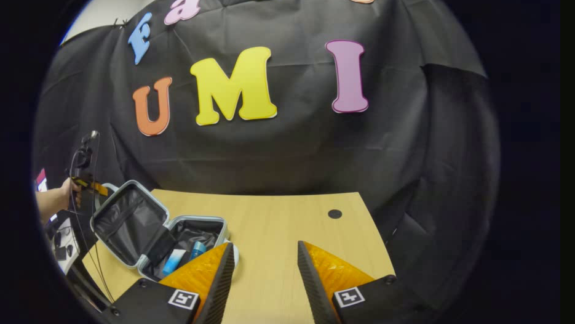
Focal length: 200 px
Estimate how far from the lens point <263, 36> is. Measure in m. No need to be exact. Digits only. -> 0.69
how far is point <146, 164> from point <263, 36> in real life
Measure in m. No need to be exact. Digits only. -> 0.97
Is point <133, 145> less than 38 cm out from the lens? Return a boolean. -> False
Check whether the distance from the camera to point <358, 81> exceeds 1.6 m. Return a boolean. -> False
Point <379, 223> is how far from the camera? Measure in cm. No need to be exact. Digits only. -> 100
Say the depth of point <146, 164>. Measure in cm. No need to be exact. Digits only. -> 94
